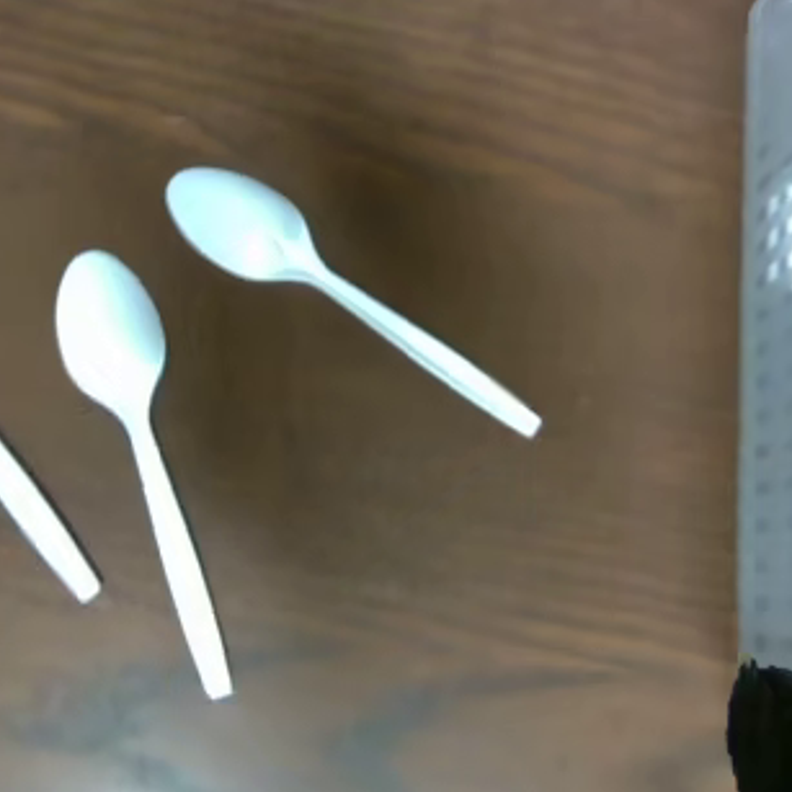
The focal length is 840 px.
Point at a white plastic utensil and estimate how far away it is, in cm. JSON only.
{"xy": [109, 334], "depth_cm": 30.7}
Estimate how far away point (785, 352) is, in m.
0.30
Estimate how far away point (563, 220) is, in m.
0.34
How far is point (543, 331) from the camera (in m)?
0.33
